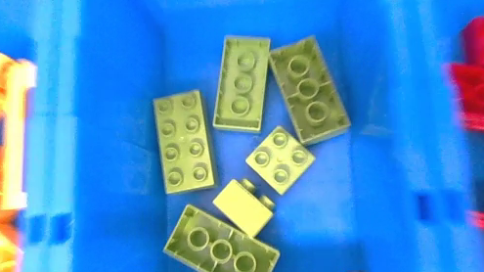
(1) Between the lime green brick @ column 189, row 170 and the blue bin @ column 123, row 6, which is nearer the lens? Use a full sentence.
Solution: For the blue bin @ column 123, row 6 versus the lime green brick @ column 189, row 170, closer to the camera is the blue bin.
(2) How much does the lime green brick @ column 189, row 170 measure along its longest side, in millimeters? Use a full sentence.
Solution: Taking its longest dimension, the lime green brick @ column 189, row 170 measures about 63 millimeters.
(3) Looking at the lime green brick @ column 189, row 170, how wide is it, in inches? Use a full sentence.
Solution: The real-world width of the lime green brick @ column 189, row 170 is close to 1.2 inches.
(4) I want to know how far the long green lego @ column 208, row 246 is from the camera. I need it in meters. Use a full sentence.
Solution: Seen from the camera, the long green lego @ column 208, row 246 lies at a depth of 0.234 meters.
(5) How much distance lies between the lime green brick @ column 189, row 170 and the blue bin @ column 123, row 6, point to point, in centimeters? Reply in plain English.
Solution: Straight-line distance, the lime green brick @ column 189, row 170 to the blue bin @ column 123, row 6: 10.3 centimeters.
